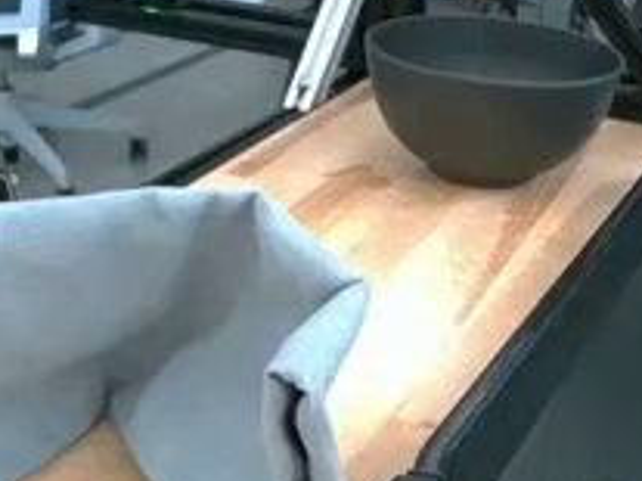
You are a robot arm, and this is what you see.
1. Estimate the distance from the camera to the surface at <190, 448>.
About 323 millimetres.
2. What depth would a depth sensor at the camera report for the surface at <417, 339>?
About 429 millimetres.
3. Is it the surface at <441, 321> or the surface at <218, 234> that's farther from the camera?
The surface at <441, 321>.
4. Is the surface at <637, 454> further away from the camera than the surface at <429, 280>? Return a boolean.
False
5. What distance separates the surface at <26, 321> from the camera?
About 318 millimetres.
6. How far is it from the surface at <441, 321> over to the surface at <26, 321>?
About 190 millimetres.
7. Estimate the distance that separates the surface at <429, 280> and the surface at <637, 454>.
About 153 millimetres.
